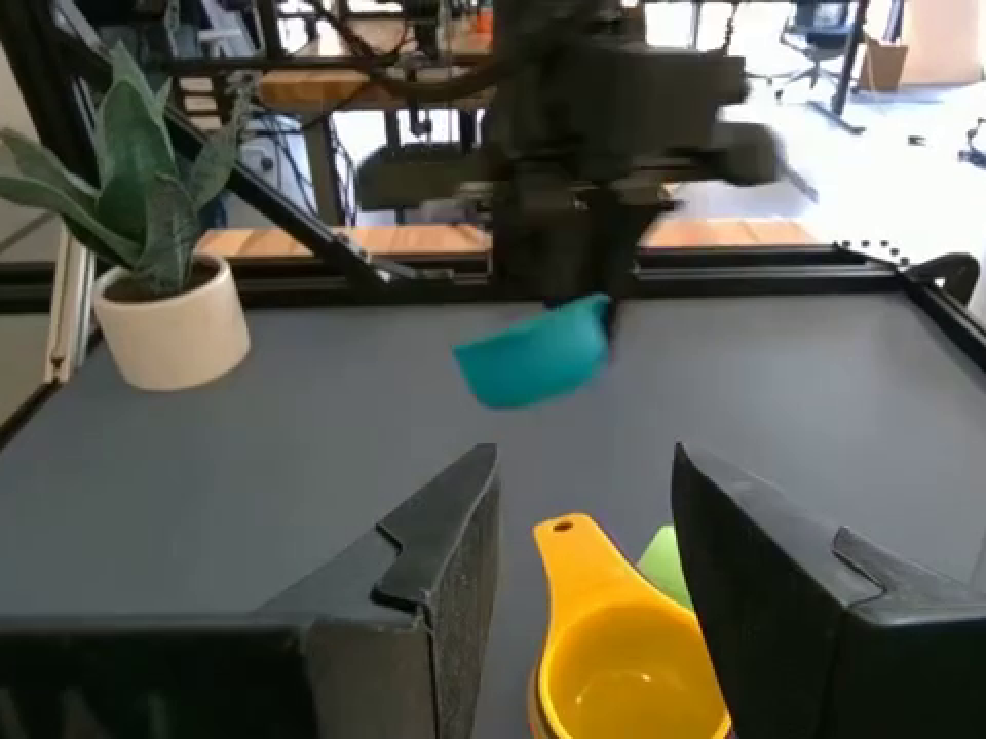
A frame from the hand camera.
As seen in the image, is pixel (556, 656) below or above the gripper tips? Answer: below
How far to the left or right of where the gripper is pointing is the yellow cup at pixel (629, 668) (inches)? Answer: 1.0 to the right
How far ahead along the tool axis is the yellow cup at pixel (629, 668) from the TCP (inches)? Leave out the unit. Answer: 4.4
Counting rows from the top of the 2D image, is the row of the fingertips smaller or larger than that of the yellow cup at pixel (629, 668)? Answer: smaller
